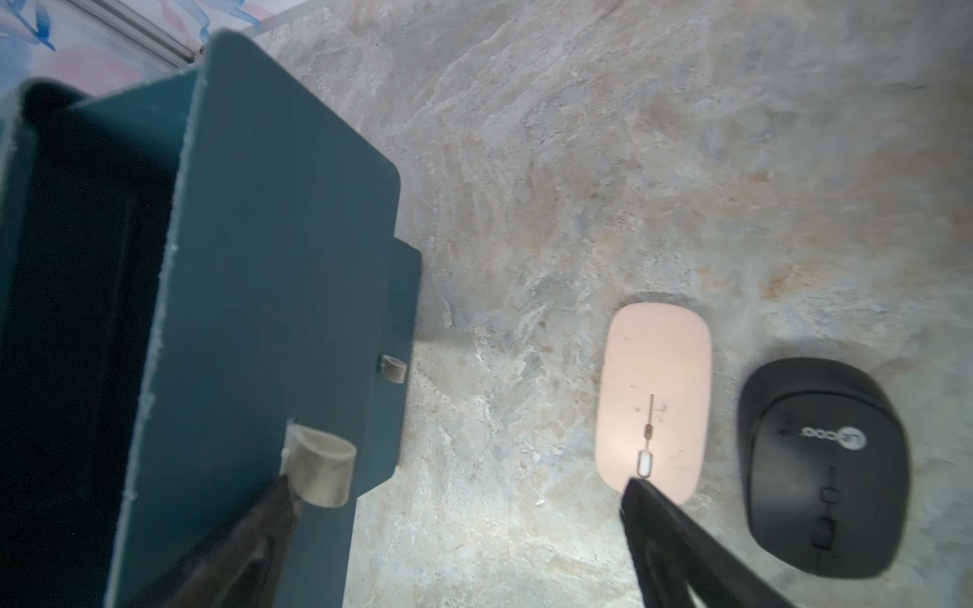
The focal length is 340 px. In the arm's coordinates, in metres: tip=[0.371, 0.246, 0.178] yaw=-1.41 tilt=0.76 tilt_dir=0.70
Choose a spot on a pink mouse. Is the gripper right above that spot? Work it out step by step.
Pink mouse: at (655, 401)
Going straight down, the gripper lands at: (568, 418)
Offset right in the image: about 0.053 m
Offset up in the image: about 0.017 m
Image right, in the arm's axes = (cos(yaw), sin(yaw)) = (cos(-1.41), sin(-1.41)) = (0.160, -0.987)
Image up, in the arm's axes = (-sin(yaw), cos(yaw)) = (0.987, 0.160)
Move = offset right * image right + offset up * image up = 0.053 * (0.160, -0.987) + 0.017 * (0.987, 0.160) = (0.025, -0.050) m
New position = tip + move = (0.371, 0.246) + (0.025, -0.050) = (0.396, 0.196) m
Length of the move = sqrt(0.025^2 + (-0.050)^2) = 0.056 m
Lined up (within 0.02 m)? 0.056 >= 0.02, so no
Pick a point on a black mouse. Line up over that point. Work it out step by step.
Black mouse: at (822, 468)
Going straight down, the gripper lands at: (568, 418)
Offset right in the image: about 0.121 m
Offset up in the image: about -0.010 m
Image right, in the arm's axes = (cos(yaw), sin(yaw)) = (cos(-1.41), sin(-1.41)) = (0.160, -0.987)
Image up, in the arm's axes = (-sin(yaw), cos(yaw)) = (0.987, 0.160)
Move = offset right * image right + offset up * image up = 0.121 * (0.160, -0.987) + (-0.010) * (0.987, 0.160) = (0.009, -0.121) m
New position = tip + move = (0.371, 0.246) + (0.009, -0.121) = (0.380, 0.125) m
Length of the move = sqrt(0.009^2 + (-0.121)^2) = 0.121 m
Lined up before moving (within 0.02 m)? 0.121 >= 0.02, so no
